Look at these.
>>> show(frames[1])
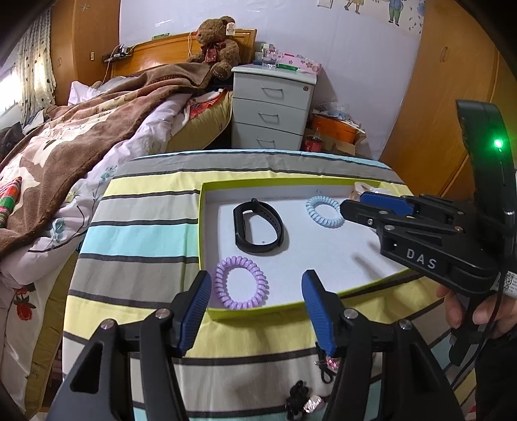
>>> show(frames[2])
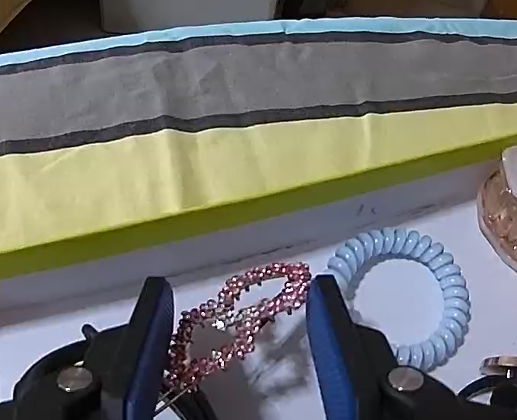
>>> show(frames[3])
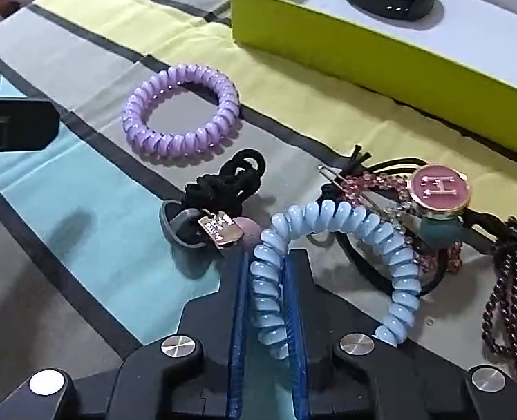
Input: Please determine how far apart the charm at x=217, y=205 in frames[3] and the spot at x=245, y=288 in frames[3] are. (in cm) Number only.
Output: 4.4
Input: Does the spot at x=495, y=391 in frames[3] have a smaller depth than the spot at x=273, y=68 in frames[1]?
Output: Yes.
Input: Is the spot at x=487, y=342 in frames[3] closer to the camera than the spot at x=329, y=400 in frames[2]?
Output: No.
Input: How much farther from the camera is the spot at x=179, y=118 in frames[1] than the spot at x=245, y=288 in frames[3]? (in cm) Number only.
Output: 56.7
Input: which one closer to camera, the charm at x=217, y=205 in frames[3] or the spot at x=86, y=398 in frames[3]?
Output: spot at x=86, y=398 in frames[3]
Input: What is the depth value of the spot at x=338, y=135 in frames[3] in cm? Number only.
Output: 17.4
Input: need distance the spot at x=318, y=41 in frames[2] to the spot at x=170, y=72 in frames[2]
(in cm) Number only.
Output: 8.2
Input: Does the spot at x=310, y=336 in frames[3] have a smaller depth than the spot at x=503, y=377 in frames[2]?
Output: Yes.
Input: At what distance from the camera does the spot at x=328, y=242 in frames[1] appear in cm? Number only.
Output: 22.7
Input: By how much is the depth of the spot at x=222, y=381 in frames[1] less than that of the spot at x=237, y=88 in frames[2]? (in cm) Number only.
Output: 7.9
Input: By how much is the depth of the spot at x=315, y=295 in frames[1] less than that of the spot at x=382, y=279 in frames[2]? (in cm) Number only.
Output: 7.3
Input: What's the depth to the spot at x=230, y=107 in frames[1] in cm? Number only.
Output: 90.0
